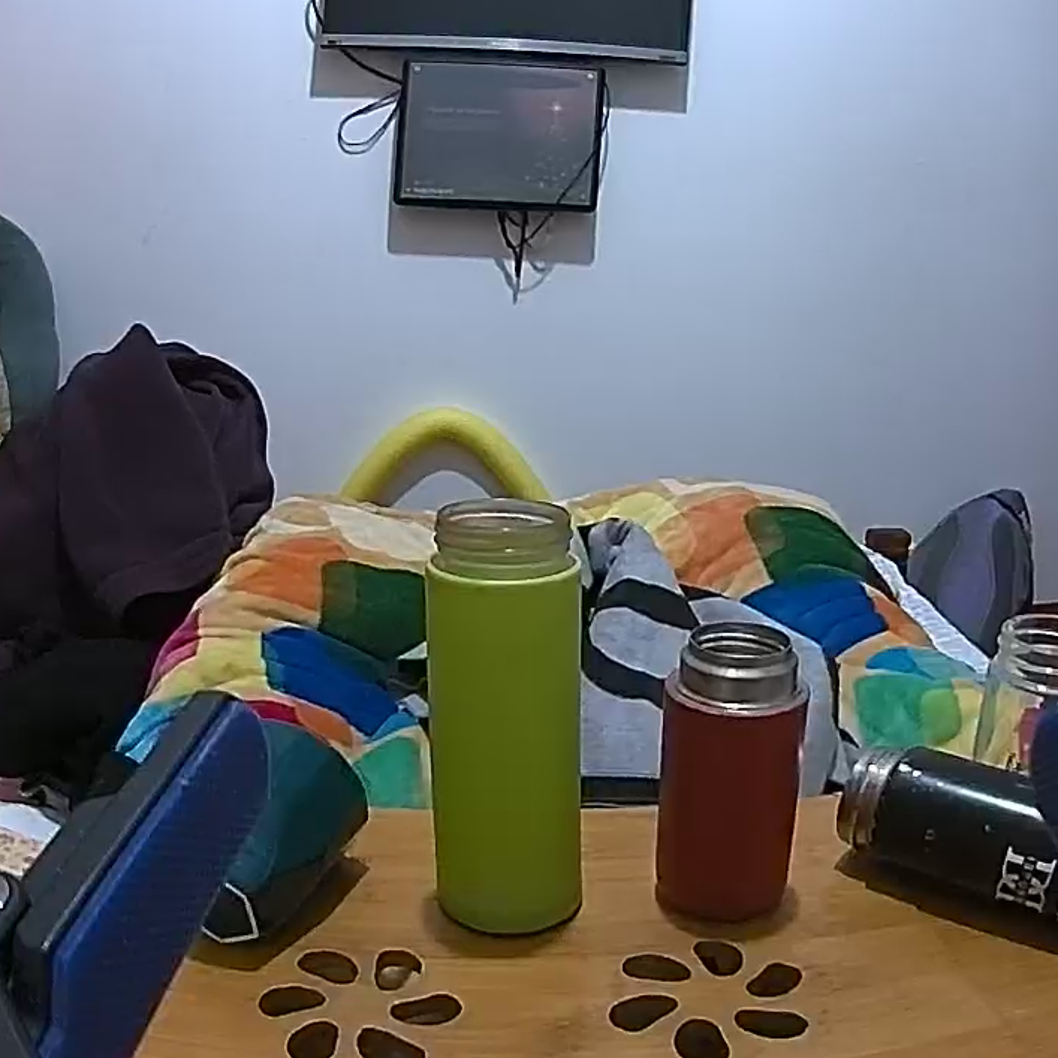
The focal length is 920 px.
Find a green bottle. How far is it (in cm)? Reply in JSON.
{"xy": [505, 588], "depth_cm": 33.0}
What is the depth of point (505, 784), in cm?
34.2
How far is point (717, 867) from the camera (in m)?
0.361
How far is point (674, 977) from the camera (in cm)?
32.7
